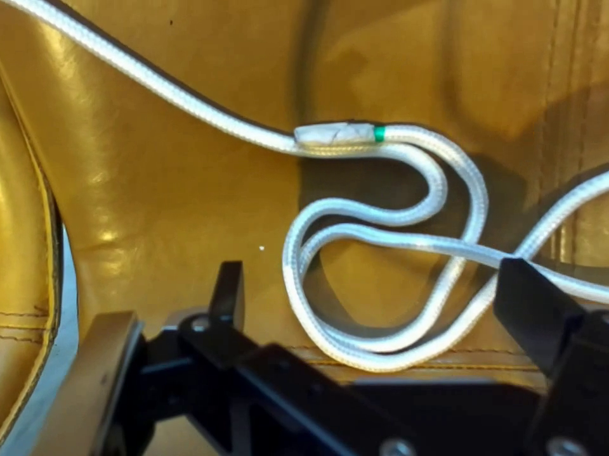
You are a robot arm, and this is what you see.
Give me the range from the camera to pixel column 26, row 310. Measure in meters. 0.212 m.
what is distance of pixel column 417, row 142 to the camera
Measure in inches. 6.5 in.
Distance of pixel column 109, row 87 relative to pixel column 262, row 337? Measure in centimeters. 12.5 cm.
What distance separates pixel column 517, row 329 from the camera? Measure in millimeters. 141 mm.
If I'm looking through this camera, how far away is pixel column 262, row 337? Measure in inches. 8.3 in.
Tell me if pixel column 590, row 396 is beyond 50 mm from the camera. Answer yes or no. Yes.
